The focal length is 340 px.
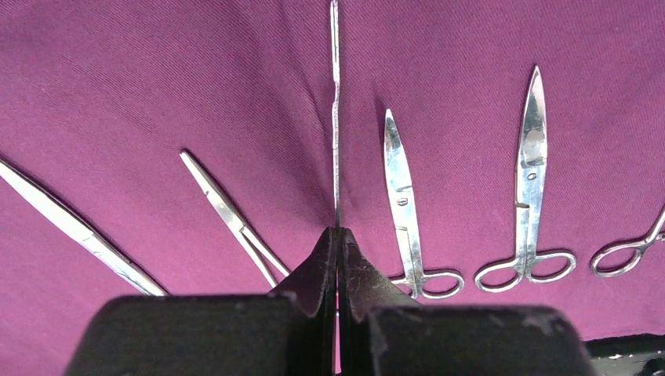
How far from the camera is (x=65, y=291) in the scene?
0.188 meters

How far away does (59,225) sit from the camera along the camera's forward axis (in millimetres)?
146

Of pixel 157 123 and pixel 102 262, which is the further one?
pixel 102 262

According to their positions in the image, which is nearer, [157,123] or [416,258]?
[157,123]

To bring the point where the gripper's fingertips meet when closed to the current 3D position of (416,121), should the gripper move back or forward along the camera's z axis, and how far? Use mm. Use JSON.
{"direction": "back", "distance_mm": 30}

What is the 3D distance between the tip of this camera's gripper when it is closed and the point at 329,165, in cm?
3.3

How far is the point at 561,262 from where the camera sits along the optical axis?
0.592ft

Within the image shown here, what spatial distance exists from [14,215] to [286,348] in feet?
0.577

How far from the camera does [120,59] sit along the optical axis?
102mm

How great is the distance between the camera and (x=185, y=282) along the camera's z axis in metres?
0.184

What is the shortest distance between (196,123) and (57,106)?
4.5cm

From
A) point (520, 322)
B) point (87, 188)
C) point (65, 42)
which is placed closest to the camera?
point (520, 322)

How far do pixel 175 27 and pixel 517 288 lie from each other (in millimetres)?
210

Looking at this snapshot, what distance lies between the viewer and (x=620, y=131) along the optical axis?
0.406ft

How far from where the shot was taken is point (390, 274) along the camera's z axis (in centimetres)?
18.4

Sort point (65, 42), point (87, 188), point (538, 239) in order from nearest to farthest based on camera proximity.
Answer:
point (65, 42)
point (87, 188)
point (538, 239)

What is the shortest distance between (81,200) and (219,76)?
0.089m

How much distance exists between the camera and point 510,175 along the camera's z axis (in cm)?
13.8

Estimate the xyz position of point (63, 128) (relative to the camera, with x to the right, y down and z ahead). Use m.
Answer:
(-0.096, -0.021, 0.117)

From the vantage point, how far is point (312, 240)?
162 millimetres

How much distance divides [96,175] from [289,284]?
0.329 ft

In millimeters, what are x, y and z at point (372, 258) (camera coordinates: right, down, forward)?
(18, 36, 174)

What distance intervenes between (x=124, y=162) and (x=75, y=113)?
2.2 centimetres

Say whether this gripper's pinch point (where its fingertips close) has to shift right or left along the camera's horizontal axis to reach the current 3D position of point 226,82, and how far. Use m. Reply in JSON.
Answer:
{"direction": "left", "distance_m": 0.036}

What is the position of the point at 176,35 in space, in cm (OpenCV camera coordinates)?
(-4.7, -4.4, 9.7)

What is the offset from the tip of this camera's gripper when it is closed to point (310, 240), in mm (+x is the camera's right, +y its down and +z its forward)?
(-13, 6, 13)

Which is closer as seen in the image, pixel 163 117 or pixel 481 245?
pixel 163 117
